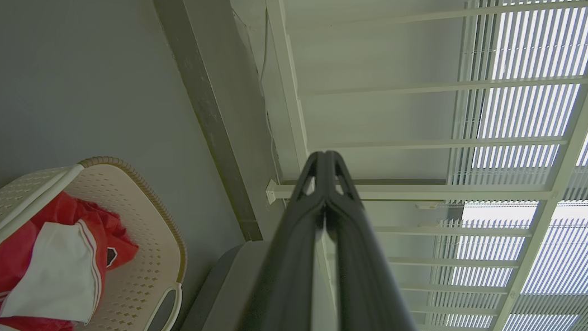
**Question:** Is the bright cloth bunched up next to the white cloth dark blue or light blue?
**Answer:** Neither, it is red

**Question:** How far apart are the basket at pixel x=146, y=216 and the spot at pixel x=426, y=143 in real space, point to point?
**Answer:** roughly 29.8 inches

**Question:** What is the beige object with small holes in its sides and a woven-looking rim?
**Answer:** Basket

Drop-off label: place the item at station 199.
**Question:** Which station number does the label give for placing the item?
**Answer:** The label says station 199.

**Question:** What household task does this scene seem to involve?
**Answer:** Handling laundry

